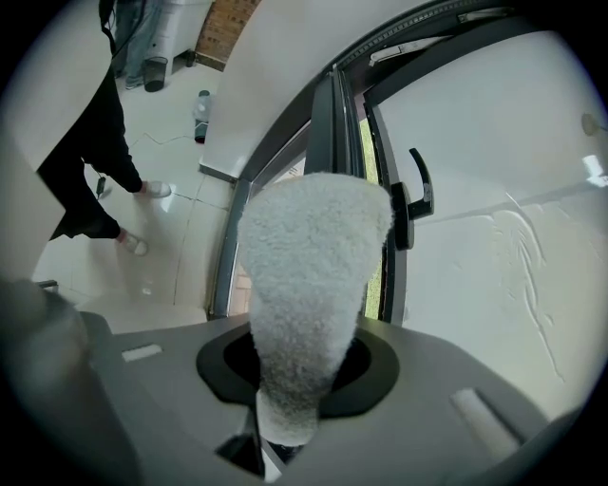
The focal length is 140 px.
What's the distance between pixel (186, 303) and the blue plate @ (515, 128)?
not in the image
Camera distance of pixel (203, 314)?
0.739 m
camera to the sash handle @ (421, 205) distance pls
0.165 m
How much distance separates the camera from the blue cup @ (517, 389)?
no blue cup visible
